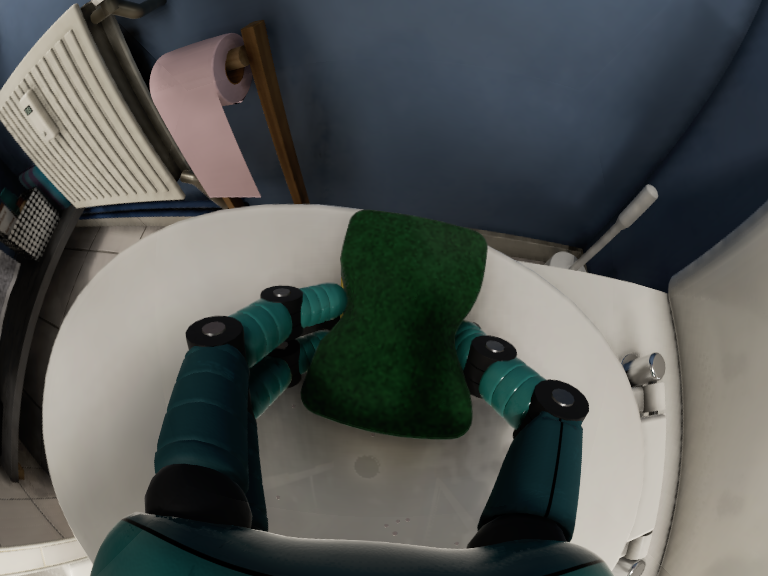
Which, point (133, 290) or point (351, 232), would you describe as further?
point (133, 290)

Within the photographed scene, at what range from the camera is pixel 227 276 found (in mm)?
154

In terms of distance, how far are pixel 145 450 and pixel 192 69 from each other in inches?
13.21

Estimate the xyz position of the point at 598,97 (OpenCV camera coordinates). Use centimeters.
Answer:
(29.7, -26.4, 26.5)

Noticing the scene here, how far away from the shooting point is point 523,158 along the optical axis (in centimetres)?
40.4

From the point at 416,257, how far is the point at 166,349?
14.9 centimetres

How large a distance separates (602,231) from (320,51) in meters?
0.632

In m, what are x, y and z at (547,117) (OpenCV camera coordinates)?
(0.235, -0.245, 0.324)

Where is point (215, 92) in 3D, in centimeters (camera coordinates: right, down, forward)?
(-17.5, -20.3, 21.9)

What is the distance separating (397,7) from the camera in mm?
222

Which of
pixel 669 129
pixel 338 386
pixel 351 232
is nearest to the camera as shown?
pixel 338 386

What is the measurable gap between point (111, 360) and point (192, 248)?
0.097m

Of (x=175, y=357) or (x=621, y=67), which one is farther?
(x=621, y=67)

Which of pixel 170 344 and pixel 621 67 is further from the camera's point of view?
pixel 621 67

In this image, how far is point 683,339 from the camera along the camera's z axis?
0.168 meters

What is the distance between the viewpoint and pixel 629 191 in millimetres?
395

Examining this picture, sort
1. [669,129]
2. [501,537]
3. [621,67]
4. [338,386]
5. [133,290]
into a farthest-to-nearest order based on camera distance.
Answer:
[669,129], [621,67], [133,290], [338,386], [501,537]

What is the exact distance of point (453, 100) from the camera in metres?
0.336

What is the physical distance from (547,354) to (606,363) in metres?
0.046

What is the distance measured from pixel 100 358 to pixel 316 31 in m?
0.402

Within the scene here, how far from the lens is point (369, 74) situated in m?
0.314

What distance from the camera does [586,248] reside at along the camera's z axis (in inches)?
22.48

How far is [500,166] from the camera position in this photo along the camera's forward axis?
16.95 inches
